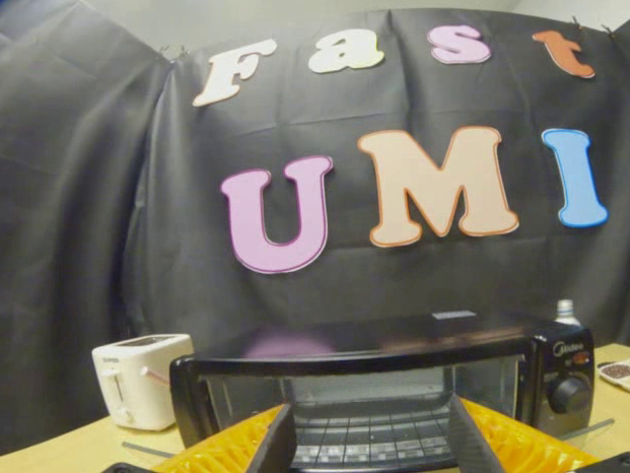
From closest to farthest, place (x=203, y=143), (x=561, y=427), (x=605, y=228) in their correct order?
(x=561, y=427)
(x=605, y=228)
(x=203, y=143)

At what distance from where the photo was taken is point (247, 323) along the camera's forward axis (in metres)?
0.791

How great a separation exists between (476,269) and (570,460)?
0.680 meters

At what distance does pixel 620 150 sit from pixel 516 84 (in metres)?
0.379

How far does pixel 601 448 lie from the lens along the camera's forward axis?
20.1cm

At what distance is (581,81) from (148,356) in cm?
136.2

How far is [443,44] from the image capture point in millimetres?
819

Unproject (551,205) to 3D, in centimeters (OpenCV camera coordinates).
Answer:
(56.1, -10.7, 65.6)

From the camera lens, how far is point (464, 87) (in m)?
0.766

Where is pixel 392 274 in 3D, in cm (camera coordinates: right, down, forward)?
(17.0, 9.6, 72.0)

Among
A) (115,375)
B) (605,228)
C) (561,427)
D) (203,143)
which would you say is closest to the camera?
(561,427)

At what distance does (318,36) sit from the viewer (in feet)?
3.108

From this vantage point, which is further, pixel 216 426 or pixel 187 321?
pixel 187 321

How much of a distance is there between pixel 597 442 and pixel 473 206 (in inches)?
24.02

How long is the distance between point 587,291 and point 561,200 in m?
0.275

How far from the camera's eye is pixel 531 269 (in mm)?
646

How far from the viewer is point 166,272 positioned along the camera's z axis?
0.865 meters

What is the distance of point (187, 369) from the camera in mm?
220

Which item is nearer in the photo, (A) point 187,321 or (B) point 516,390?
(B) point 516,390

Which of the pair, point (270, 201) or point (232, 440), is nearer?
point (232, 440)

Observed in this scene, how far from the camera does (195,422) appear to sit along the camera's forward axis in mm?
209

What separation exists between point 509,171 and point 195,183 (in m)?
0.836

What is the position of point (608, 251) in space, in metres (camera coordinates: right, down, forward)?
(0.732, 0.014, 0.601)
